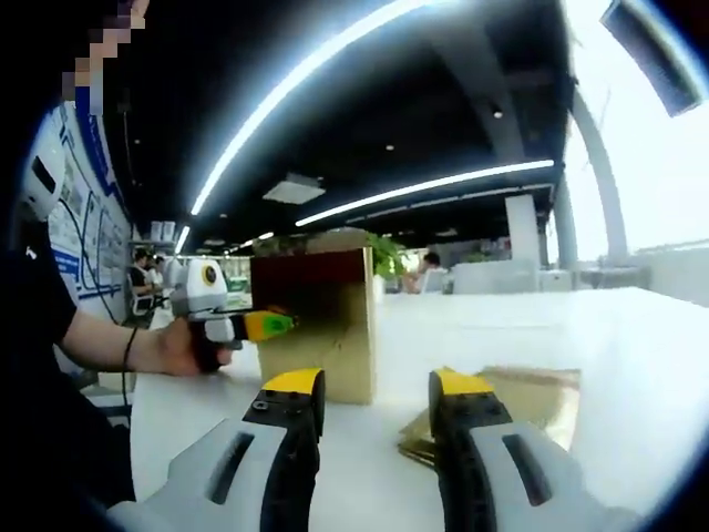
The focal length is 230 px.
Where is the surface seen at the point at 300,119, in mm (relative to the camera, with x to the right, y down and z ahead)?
(-933, -1878, 2490)

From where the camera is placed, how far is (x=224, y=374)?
0.810 ft

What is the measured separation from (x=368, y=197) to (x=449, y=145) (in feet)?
6.948

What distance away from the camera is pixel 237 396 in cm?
19.7

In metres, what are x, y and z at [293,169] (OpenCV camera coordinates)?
(-1.397, -1.678, 3.676)

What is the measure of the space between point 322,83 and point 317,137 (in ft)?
3.419

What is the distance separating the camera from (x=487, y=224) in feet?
16.369

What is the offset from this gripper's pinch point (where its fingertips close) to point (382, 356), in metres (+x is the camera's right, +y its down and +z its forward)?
(0.003, 0.087, 0.223)

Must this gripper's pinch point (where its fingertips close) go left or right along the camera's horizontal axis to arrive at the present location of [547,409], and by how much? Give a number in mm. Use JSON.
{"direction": "right", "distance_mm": 134}

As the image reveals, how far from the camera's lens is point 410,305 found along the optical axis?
904 millimetres

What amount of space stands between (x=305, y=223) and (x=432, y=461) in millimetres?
5938

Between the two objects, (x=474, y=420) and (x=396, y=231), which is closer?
(x=474, y=420)

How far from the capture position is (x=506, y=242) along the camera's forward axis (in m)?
4.799

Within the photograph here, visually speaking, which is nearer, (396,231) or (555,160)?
(555,160)

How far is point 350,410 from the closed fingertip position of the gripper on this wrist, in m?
0.112

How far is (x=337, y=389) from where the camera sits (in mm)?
212

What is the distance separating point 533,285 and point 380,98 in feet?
8.255

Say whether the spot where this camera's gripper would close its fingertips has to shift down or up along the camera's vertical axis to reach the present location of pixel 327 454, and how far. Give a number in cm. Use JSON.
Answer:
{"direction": "down", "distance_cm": 8.1}

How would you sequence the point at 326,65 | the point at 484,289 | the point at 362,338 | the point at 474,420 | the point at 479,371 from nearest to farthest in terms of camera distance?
the point at 474,420
the point at 362,338
the point at 479,371
the point at 484,289
the point at 326,65

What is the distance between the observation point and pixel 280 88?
158.9 centimetres

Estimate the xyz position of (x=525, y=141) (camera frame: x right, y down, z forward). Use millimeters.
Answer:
(2410, -1973, 2772)

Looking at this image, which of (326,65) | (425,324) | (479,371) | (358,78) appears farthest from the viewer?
(358,78)

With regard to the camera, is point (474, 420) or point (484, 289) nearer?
point (474, 420)

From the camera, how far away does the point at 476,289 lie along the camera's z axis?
1.214 metres

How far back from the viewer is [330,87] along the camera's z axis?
6.602 feet

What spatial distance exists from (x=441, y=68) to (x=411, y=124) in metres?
1.062

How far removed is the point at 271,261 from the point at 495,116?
10.911 ft
